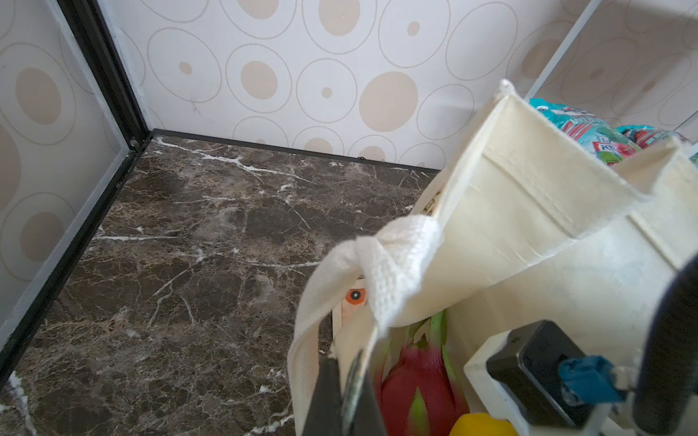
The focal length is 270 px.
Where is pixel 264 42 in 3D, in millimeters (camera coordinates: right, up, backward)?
(-125, 242, -396)

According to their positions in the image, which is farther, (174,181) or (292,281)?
(174,181)

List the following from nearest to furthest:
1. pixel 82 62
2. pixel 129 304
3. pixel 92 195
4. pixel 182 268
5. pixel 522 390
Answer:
pixel 522 390, pixel 129 304, pixel 182 268, pixel 82 62, pixel 92 195

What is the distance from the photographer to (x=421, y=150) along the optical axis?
1.841 feet

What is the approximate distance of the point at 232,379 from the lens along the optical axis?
0.270 meters

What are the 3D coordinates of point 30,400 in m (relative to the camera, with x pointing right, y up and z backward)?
(-0.284, -0.152, -0.227)

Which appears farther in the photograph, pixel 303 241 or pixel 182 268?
pixel 303 241

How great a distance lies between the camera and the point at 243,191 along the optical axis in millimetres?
416

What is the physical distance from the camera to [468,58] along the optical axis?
0.437m

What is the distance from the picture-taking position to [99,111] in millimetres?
405

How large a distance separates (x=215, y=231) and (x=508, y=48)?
513 millimetres

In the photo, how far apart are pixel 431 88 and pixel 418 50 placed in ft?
0.225

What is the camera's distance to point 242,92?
1.463ft

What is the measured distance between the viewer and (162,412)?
0.243 m

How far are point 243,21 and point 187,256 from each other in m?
0.312

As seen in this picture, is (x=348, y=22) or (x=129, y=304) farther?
(x=348, y=22)

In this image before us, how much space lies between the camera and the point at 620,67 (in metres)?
0.463

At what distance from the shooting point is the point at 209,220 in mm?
372

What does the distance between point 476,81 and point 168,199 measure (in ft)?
1.714

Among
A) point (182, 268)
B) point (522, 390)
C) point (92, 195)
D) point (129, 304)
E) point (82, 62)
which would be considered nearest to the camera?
point (522, 390)

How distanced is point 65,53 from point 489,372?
0.552m

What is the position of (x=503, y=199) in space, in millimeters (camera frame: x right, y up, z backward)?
(81, 9, -142)

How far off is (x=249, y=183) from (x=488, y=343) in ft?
1.262
